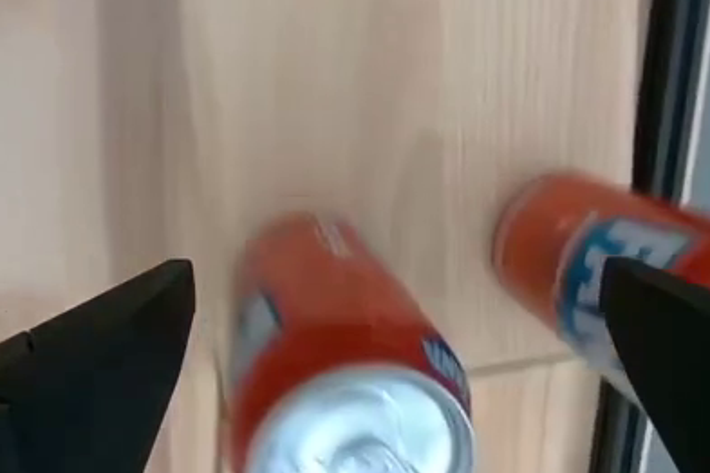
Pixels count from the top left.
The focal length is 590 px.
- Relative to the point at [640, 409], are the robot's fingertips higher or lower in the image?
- Higher.
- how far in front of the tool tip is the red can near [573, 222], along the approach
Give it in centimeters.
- About 9.4 cm.
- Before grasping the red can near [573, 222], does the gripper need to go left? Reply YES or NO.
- NO.
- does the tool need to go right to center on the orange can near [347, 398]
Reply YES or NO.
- NO.
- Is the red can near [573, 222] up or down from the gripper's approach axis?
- Down.
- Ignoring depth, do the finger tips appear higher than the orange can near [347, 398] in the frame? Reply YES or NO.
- YES.
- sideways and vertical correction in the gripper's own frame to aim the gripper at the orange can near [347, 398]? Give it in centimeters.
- 1.1 cm to the left and 3.4 cm down.
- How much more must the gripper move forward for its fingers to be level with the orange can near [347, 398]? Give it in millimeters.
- About 7 mm.
